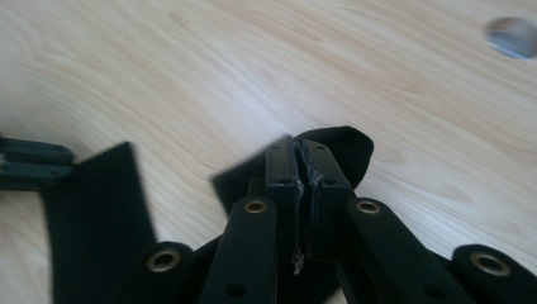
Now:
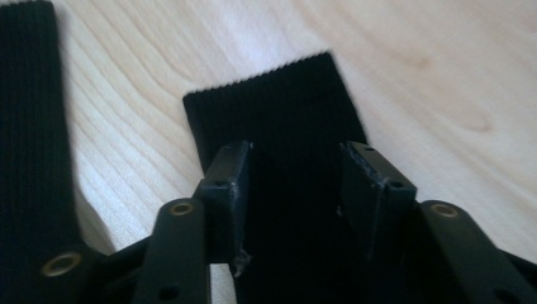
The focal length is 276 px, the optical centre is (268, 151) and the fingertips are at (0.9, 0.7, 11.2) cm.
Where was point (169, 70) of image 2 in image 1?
[201, 165]
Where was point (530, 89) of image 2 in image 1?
[424, 128]
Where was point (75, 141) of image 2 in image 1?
[154, 219]
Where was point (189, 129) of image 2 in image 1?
[218, 199]
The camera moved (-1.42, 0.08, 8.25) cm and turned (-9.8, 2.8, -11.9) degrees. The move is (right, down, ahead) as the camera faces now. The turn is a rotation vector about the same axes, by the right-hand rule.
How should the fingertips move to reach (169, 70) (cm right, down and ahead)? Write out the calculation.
Match in image 1: (201, 165)
Lens distortion: small
With the camera's turn undone = (201, 165) rotated by (9.8, -2.8, 11.9) degrees = (189, 102)
Shift in y = 102 − 70 = 32 px
Pixels from centre = 102 − 151 = -49 px
Depth = (focal length × move down − pixels from centre × move ahead) ÷ shift = (276 × 0.08 − (-49) × 8.25) ÷ 32 = (22.08 − (-404.25)) ÷ 32 = 426.33 ÷ 32 = 13.3 cm
Right of the camera = (x − centre x) × depth ÷ focal length = (169 − 268) × 13.3 ÷ 276 = -4.8 cm
Down from the camera = (y − centre y) × depth ÷ focal length = (70 − 151) × 13.3 ÷ 276 = -3.9 cm
From the fingertips = (right, down, depth) − fingertips = (-4.8, -3.9, 13.3) − (0.9, 0.7, 11.2) = (-5.7, -4.6, 2.1) cm
If I closed now, would that point be between the fingertips? no
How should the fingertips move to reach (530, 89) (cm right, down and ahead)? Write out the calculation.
Match in image 1: (424, 128)
Lens distortion: small
With the camera's turn undone = (424, 128) rotated by (9.8, -2.8, 11.9) degrees = (416, 112)
Shift in x = 416 − 530 = -114 px
Pixels from centre = 416 − 268 = 148 px
Depth = (focal length × move right − pixels from centre × move ahead) ÷ shift = (276 × (-1.42) − 148 × 8.25) ÷ (-114) = (-391.92 − 1221) ÷ (-114) = -1612.92 ÷ (-114) = 14.1 cm
Right of the camera = (x − centre x) × depth ÷ focal length = (530 − 268) × 14.1 ÷ 276 = 13.4 cm
Down from the camera = (y − centre y) × depth ÷ focal length = (89 − 151) × 14.1 ÷ 276 = -3.2 cm
From the fingertips = (right, down, depth) − fingertips = (13.4, -3.2, 14.1) − (0.9, 0.7, 11.2) = (12.5, -3.9, 2.9) cm
If I closed now, would that point be between the fingertips? no
